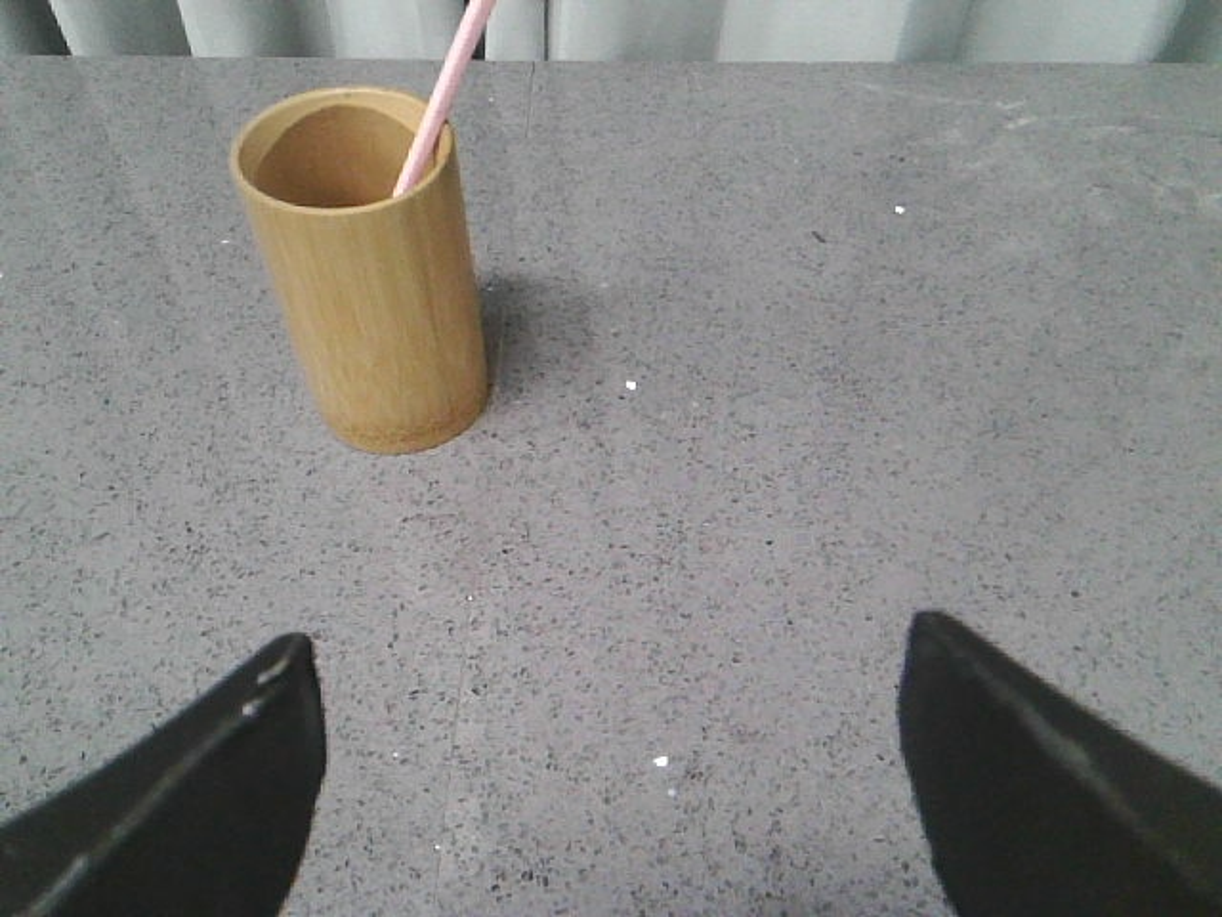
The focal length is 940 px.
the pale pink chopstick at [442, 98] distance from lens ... 33.6 cm
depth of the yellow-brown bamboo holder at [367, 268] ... 32.6 cm
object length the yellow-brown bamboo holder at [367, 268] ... 14.4 cm
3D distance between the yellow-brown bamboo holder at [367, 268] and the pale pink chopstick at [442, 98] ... 6.7 cm
